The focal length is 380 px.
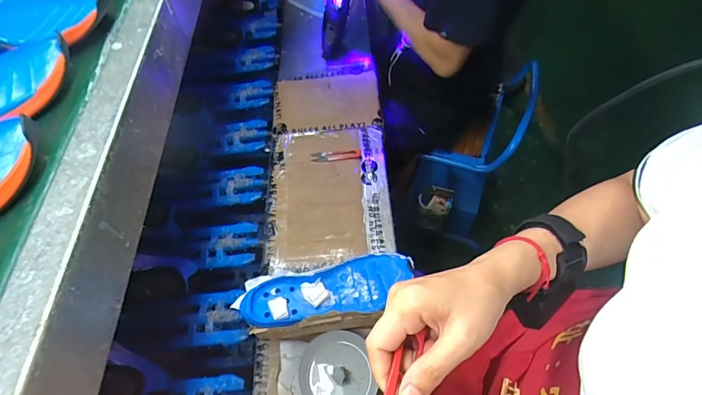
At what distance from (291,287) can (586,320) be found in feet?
1.250

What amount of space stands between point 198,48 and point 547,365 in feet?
3.546

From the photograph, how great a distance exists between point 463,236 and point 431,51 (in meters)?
0.770

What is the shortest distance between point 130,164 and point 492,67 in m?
1.118

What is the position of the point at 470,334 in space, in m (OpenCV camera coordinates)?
(0.080, 0.091, 0.252)

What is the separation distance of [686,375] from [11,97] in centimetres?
60.0

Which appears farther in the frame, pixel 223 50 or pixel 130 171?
pixel 223 50

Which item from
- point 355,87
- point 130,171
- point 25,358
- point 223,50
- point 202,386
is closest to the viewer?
point 25,358

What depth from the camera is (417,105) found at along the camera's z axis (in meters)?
1.052

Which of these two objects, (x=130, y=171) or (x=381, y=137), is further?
(x=381, y=137)

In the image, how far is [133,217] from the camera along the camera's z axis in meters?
0.367

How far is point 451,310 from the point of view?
10.15 inches

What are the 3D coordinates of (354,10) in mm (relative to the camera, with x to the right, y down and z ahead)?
(8, -467, 945)

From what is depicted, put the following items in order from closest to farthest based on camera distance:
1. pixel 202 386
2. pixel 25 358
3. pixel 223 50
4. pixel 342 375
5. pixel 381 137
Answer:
pixel 25 358, pixel 342 375, pixel 202 386, pixel 381 137, pixel 223 50

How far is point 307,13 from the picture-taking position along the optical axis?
1095 millimetres

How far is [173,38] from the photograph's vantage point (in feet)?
1.595

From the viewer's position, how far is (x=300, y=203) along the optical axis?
0.730 meters

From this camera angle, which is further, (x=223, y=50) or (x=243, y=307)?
(x=223, y=50)

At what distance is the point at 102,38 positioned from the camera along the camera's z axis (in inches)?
16.83

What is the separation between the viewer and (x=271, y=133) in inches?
33.53

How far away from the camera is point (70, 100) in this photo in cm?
37.6

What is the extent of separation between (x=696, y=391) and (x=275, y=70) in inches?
42.23

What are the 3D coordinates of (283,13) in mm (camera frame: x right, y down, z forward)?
(-204, -560, 1148)
